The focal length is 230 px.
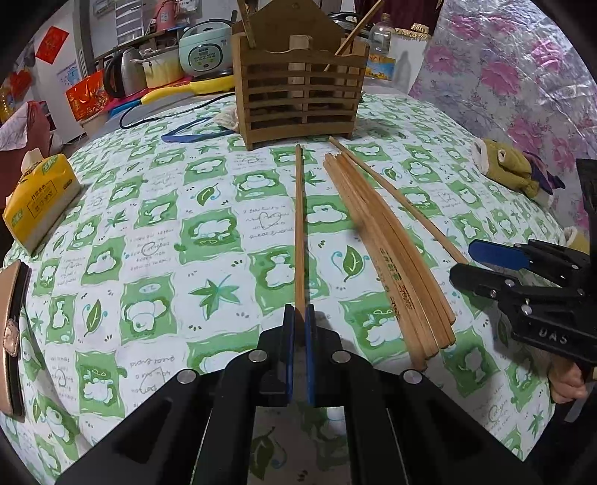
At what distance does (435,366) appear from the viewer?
4.30 inches

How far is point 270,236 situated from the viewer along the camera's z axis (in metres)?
0.162

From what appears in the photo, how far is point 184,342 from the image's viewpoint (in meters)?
0.111

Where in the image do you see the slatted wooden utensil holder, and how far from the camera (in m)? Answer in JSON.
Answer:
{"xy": [299, 93], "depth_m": 0.207}

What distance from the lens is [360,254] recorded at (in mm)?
157

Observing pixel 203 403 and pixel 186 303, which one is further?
pixel 186 303

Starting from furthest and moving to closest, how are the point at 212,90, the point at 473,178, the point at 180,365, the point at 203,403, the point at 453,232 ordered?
1. the point at 212,90
2. the point at 473,178
3. the point at 453,232
4. the point at 180,365
5. the point at 203,403

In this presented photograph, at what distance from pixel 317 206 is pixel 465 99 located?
26.82 inches

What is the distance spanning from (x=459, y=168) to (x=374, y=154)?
145 mm

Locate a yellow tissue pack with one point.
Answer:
[37, 202]

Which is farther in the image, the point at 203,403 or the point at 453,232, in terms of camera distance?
the point at 453,232

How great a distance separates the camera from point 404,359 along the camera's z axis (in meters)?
0.113

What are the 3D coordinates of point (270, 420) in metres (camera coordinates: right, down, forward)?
(-0.014, 0.082, 0.091)

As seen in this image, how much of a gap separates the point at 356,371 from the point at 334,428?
48 millimetres

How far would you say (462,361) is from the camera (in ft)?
0.359

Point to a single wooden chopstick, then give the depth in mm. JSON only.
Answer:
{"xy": [299, 224], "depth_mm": 168}

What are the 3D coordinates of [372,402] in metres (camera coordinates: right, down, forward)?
(0.022, 0.045, 0.057)

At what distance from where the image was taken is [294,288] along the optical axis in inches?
5.45

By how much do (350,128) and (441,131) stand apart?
0.829ft

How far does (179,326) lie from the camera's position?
11.6 centimetres
